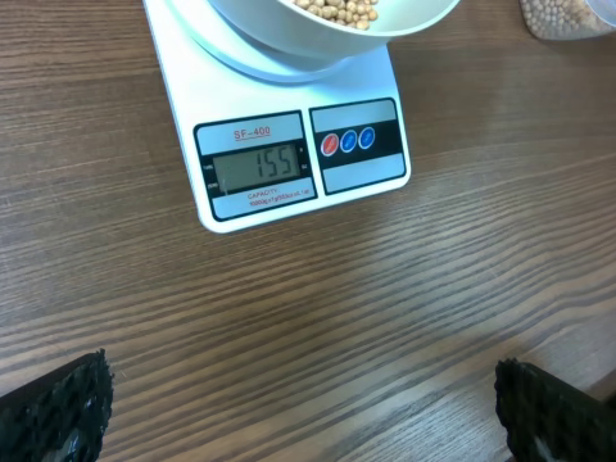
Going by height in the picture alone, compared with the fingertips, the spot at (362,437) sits lower.
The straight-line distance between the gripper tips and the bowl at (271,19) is 157 millimetres.
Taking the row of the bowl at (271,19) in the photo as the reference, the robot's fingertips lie below it.
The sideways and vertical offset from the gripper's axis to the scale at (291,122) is 14 millimetres to the left and 21 millimetres up.
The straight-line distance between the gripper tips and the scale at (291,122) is 187 millimetres.
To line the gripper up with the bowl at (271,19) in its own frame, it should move 19 millimetres to the left and 76 millimetres up.
